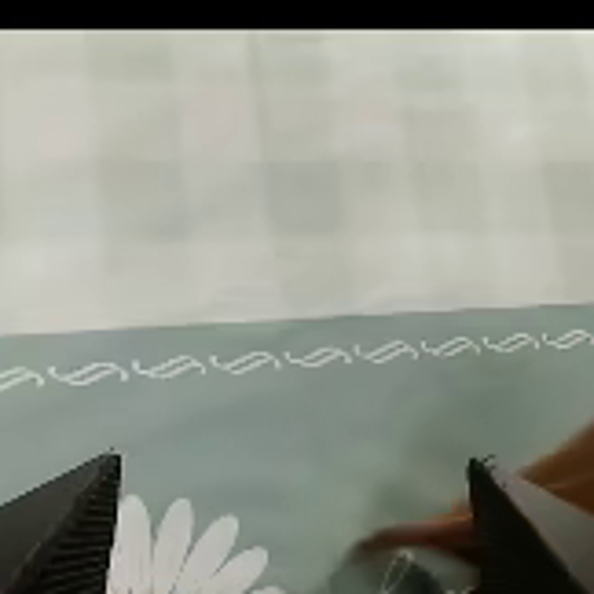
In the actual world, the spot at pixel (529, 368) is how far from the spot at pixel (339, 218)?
~120 mm
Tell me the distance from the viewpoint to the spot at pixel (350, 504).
~385 mm
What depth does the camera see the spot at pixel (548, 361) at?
~438 mm
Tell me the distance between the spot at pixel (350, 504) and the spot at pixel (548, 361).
~129 mm
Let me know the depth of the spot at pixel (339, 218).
~423 mm
